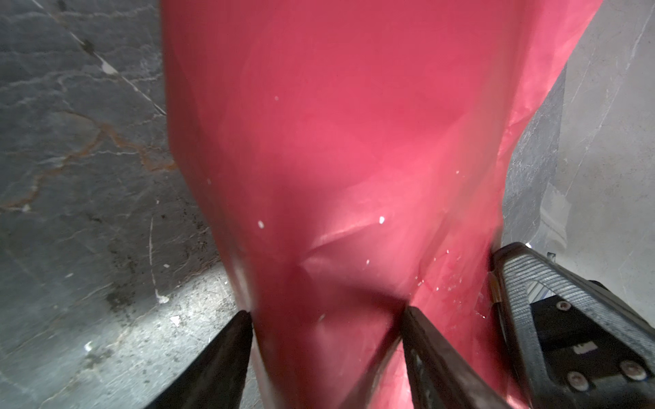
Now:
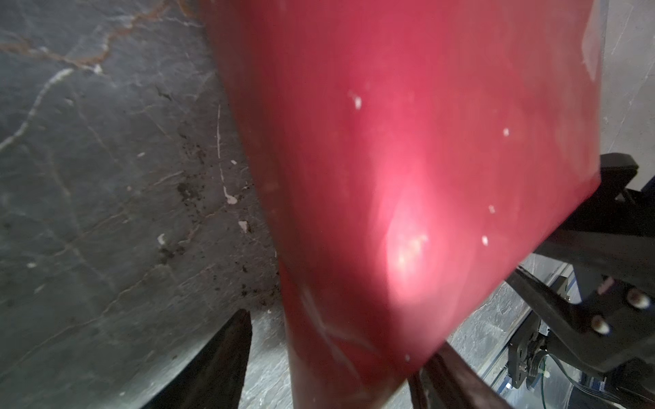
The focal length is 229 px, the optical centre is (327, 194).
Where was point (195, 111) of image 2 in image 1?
[127, 228]
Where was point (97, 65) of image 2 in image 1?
[26, 205]
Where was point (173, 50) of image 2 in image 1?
[104, 179]
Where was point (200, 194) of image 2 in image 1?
[130, 300]
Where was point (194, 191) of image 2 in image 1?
[124, 298]
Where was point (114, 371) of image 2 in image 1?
out of view
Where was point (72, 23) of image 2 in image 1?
[1, 173]
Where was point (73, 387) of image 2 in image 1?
out of view
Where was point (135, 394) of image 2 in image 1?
out of view
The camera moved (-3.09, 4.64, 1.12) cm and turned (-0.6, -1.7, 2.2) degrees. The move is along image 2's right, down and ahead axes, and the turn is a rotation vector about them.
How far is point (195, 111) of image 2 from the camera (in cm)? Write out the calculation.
Same point in image 1: (127, 228)
Lens distortion: small
Without the rotation = (127, 228) rotated by (0.6, 1.7, -2.2) degrees = (140, 232)
Parallax in y = 232 - 111 = 121 px
Pixels from centre = 232 - 194 = 38 px
Depth = (focal length * move down - pixels from centre * move ahead) / parallax = (229 * 4.64 - 38 * 1.12) / 121 = (1062.56 - 42.56) / 121 = 1020 / 121 = 8.4 cm
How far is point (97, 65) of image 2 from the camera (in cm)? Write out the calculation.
Same point in image 1: (26, 205)
Lens distortion: small, but non-square pixels can throw off triangulation
Depth ≈ 7.5 cm
